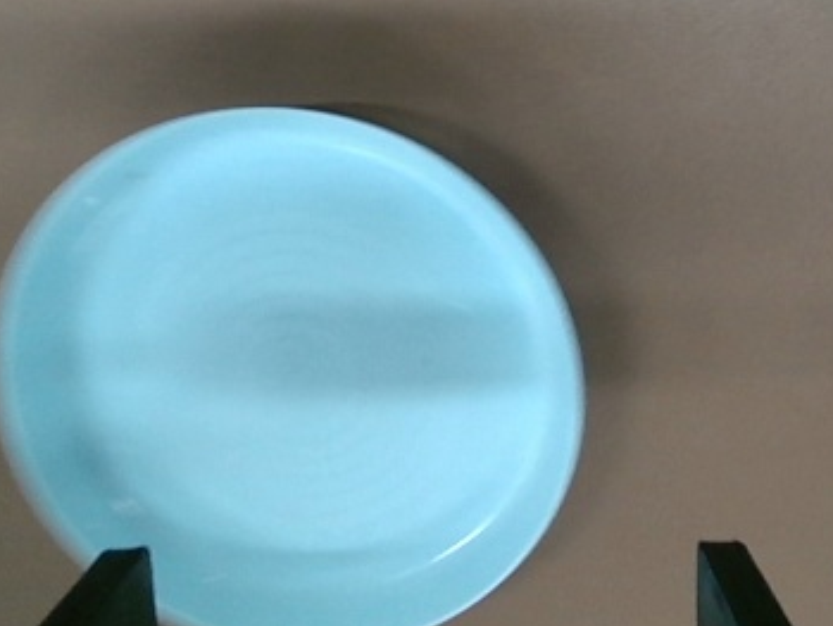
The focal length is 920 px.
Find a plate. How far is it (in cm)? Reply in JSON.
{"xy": [286, 358], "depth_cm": 29.0}
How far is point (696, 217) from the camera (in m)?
0.279
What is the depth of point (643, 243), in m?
0.281
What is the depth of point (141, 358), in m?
0.292
